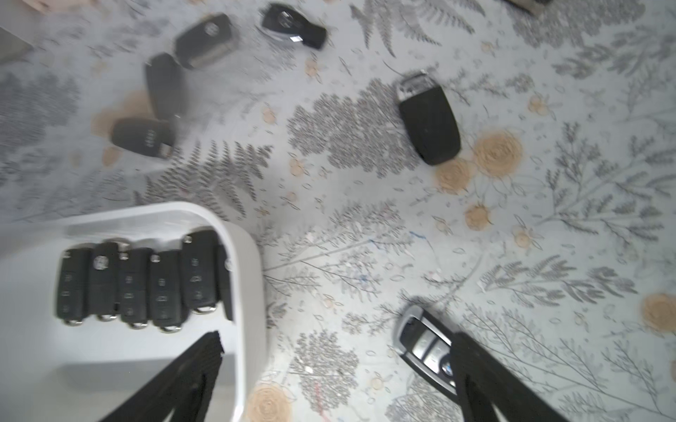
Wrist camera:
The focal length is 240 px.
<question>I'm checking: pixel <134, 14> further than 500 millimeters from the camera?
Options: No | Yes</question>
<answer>No</answer>
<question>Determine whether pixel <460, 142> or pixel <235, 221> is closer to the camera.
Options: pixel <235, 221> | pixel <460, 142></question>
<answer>pixel <460, 142></answer>
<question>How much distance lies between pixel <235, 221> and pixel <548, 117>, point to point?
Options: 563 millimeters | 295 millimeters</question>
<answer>295 millimeters</answer>
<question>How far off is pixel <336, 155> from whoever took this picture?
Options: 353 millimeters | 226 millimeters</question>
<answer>226 millimeters</answer>
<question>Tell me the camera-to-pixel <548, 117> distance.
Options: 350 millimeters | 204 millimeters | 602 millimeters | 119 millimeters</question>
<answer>204 millimeters</answer>
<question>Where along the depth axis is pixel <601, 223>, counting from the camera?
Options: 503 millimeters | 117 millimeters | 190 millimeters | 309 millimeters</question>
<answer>190 millimeters</answer>
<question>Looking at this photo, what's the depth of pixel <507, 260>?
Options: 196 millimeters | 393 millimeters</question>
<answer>196 millimeters</answer>
